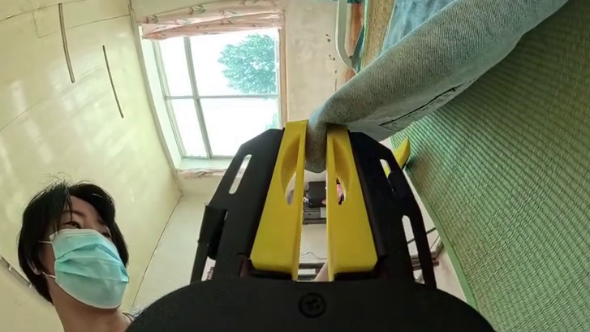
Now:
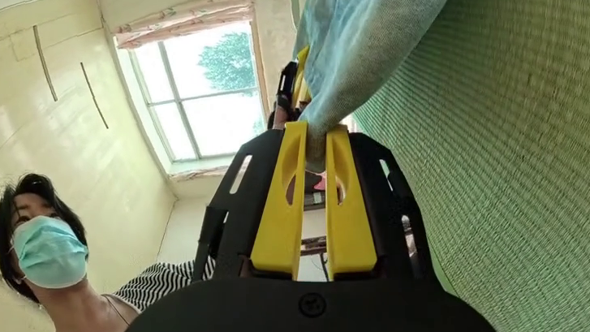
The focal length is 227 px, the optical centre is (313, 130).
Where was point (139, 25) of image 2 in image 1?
[167, 18]
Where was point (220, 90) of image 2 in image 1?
[238, 91]
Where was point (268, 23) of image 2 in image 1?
[296, 32]
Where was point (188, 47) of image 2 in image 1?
[212, 44]
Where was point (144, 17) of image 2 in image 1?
[172, 10]
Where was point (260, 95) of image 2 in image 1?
[279, 102]
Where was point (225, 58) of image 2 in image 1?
[245, 58]
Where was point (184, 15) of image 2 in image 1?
[214, 14]
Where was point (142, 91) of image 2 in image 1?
[161, 83]
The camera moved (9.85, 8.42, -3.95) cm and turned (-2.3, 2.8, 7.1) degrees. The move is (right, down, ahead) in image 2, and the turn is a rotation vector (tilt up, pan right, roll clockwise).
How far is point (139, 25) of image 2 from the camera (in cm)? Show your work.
Match in image 1: (167, 18)
Lens distortion: too large to triangulate
Depth ≈ 275.6 cm
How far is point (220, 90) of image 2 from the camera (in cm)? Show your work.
Match in image 1: (238, 91)
Lens distortion: small
Corrected for the turn = (238, 91) rotated by (2.3, -2.8, -7.1) degrees = (220, 91)
Disparity in y = 91 - 90 = 1 px, too small to triangulate
Depth ≈ 385.0 cm
